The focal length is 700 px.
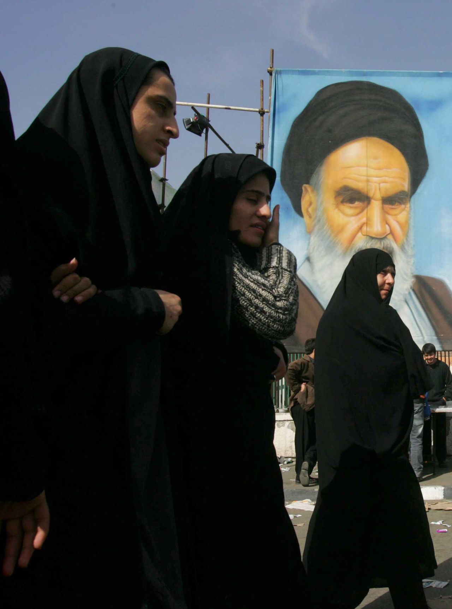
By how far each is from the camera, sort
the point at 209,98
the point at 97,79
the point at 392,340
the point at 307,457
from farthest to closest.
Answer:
the point at 209,98 → the point at 307,457 → the point at 392,340 → the point at 97,79

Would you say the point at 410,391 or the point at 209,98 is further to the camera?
the point at 209,98

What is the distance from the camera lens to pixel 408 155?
1062cm

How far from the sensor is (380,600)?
3598mm

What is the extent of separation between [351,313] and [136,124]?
2.19 meters

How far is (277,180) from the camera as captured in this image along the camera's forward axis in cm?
1064

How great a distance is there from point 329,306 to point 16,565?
279 centimetres

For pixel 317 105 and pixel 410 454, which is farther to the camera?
pixel 317 105

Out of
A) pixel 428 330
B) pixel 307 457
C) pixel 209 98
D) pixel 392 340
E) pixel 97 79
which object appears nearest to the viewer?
pixel 97 79

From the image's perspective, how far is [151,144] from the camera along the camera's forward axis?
1.74 m

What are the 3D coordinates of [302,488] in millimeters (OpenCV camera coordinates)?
(841, 2030, 7730)

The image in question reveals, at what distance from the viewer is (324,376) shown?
3588 mm

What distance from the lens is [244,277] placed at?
6.54ft

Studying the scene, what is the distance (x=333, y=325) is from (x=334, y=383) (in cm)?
32

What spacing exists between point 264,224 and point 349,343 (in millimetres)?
1537

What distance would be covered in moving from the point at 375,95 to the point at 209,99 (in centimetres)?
538

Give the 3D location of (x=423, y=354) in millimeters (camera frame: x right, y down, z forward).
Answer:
(2622, 660, 9266)

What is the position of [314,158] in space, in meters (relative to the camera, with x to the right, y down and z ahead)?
(1.35, -2.22, 10.66)

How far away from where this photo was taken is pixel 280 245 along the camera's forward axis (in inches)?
86.7

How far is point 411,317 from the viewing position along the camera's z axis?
33.6 feet

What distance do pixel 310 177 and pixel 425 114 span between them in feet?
6.72

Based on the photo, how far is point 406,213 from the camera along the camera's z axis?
34.2ft

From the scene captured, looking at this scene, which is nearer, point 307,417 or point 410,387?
point 410,387
